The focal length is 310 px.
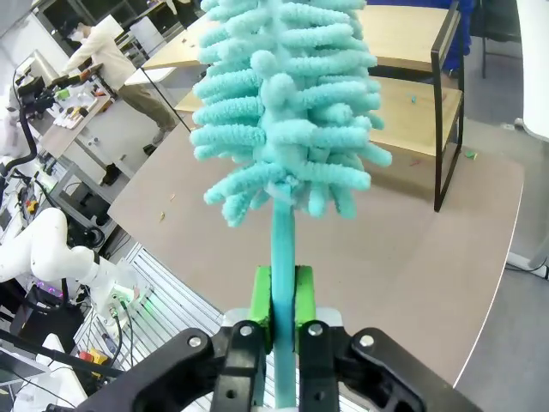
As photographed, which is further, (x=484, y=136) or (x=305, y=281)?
(x=484, y=136)

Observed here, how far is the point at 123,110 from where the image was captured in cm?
426.7

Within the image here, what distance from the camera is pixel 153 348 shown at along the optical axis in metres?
0.832

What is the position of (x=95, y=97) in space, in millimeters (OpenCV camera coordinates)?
(-1414, -898, 2055)

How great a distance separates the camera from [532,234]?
1129 millimetres

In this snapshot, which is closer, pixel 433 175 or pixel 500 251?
pixel 500 251

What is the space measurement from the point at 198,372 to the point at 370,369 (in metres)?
0.056

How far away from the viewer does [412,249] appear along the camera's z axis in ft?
1.829

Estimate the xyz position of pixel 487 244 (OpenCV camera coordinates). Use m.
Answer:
(0.406, 0.063, 0.492)

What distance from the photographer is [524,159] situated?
1334 mm

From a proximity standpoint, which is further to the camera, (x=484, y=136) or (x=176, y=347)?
(x=484, y=136)

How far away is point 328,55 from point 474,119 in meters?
2.029

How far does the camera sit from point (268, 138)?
0.334 feet

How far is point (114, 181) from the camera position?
297.3 centimetres

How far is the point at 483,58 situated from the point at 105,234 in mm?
3226

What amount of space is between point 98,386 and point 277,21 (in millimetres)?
1123

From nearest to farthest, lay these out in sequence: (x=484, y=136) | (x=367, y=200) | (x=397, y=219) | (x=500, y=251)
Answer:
(x=500, y=251) → (x=397, y=219) → (x=367, y=200) → (x=484, y=136)

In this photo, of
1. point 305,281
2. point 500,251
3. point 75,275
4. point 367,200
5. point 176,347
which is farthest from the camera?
point 75,275

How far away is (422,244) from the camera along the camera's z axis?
0.554 meters

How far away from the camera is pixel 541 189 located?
47.31 inches

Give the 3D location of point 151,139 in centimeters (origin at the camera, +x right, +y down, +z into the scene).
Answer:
(-140.8, -81.8, 329.6)

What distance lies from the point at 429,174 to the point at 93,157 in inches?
127.10

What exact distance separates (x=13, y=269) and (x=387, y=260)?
39.03 inches
